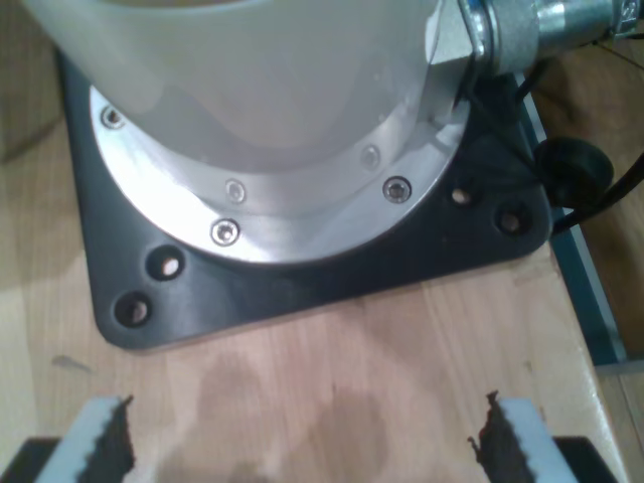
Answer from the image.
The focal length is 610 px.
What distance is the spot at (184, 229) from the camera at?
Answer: 18.7 cm
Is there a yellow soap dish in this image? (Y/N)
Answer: N
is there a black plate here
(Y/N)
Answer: Y
